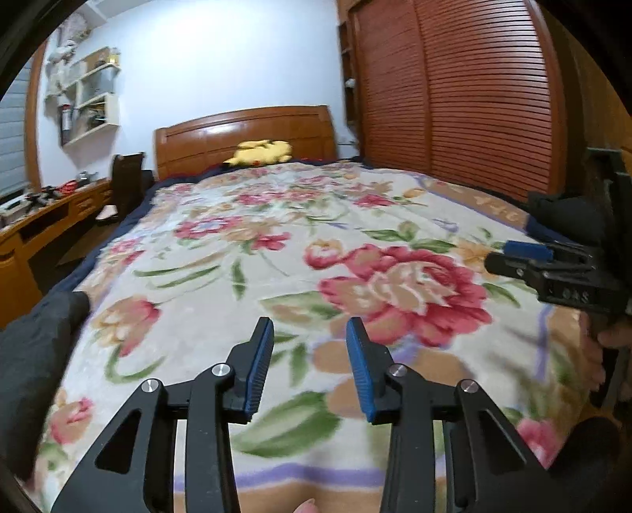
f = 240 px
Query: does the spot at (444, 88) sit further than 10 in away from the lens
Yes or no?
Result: Yes
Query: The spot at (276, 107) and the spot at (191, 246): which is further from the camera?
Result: spot at (276, 107)
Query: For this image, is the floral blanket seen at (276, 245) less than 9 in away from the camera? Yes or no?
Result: No
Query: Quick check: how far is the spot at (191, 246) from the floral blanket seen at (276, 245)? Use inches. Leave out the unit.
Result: 8.5
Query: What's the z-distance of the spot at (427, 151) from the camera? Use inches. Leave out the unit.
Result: 40.4
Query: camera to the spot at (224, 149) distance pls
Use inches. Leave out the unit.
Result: 63.6
